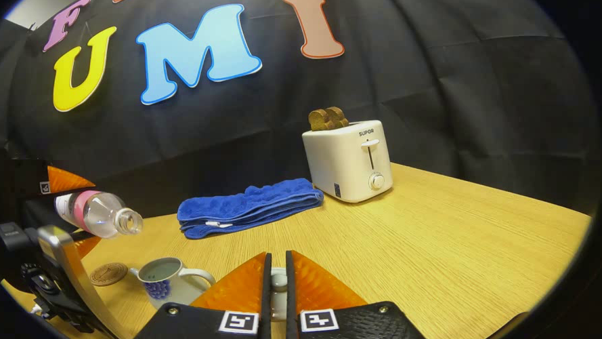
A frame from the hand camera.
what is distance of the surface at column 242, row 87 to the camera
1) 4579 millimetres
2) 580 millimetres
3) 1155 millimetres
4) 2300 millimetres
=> 2
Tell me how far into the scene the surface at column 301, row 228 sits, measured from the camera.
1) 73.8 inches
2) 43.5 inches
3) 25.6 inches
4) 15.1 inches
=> 4
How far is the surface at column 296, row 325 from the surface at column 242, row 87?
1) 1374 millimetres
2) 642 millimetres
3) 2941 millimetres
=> 2
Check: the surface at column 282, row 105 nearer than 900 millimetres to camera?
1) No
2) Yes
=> 2
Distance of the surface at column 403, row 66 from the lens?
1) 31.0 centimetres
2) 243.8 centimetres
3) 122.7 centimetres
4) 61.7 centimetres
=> 4
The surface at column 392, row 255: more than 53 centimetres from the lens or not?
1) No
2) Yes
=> 1
